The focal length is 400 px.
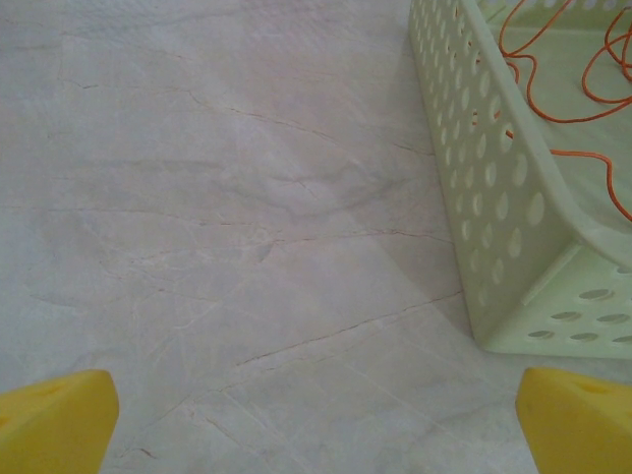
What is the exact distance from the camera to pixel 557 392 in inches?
3.16

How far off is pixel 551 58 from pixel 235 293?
27.9 centimetres

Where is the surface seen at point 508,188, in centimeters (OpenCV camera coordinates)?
(5.8, -1.5, 12.1)

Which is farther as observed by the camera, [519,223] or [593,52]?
[593,52]

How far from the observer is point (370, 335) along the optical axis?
0.16m

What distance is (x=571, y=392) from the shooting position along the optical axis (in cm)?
7.6

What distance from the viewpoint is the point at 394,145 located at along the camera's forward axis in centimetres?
22.8

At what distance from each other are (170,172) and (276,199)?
60 mm

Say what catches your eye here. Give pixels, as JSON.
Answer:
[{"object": "cable", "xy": [564, 121]}]

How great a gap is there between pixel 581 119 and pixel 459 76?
119 mm

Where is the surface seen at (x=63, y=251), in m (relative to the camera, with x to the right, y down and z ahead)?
(-0.113, 0.007, 0.177)

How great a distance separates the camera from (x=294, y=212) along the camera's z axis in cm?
19.5

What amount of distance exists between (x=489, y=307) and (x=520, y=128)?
0.06 m

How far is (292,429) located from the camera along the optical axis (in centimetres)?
13.6

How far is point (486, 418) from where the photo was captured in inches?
5.51

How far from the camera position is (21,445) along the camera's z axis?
2.58 inches

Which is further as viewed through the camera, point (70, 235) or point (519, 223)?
point (70, 235)

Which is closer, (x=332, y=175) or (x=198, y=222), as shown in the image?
(x=198, y=222)
